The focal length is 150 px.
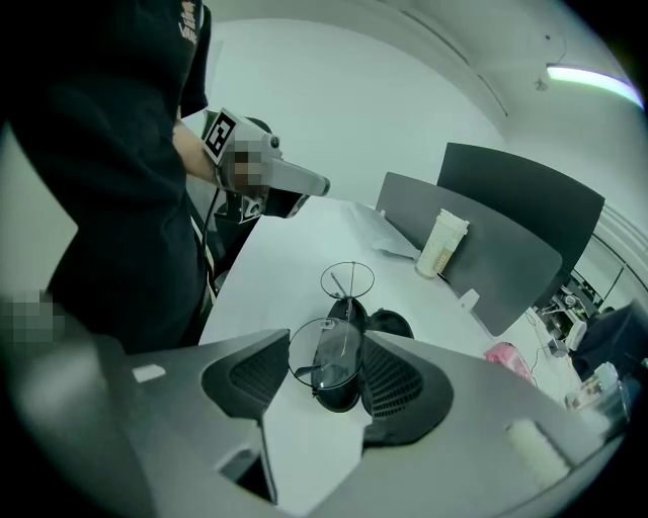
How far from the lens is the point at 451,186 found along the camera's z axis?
0.494 metres

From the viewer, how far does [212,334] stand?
0.174 metres

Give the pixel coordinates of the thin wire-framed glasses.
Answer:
(346,280)

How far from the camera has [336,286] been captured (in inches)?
12.45

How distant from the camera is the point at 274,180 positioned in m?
0.164

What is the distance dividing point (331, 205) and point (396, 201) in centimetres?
34.9

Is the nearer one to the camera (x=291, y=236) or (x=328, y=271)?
(x=328, y=271)

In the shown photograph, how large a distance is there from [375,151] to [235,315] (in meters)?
1.093

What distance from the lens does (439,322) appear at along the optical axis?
277 millimetres

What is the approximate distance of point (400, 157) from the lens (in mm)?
856

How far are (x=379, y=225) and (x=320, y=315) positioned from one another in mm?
463

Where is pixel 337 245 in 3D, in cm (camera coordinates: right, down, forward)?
(3.4, -3.2, 46.6)

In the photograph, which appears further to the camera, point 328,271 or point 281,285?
point 328,271

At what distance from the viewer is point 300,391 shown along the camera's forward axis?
147 millimetres

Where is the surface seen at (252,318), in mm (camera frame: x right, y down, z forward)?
(-116, 98, 216)

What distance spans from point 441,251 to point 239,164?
46.6 centimetres

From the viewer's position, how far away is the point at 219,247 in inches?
20.98

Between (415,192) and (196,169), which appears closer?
(196,169)
